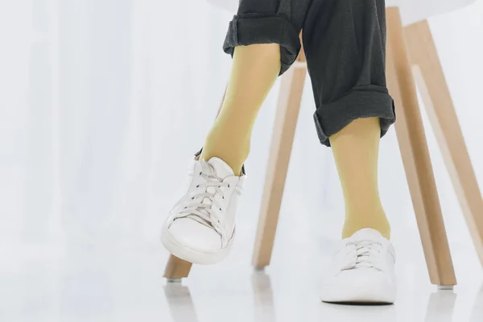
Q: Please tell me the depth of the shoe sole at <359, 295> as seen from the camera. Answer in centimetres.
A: 122.4
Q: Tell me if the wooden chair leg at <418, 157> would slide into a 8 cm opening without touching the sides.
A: Yes
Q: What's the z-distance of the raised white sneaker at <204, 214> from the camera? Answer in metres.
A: 1.265
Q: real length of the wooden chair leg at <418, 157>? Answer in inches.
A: 16.8
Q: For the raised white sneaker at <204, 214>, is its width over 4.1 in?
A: No
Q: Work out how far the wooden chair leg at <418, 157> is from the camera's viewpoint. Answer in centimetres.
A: 146.2
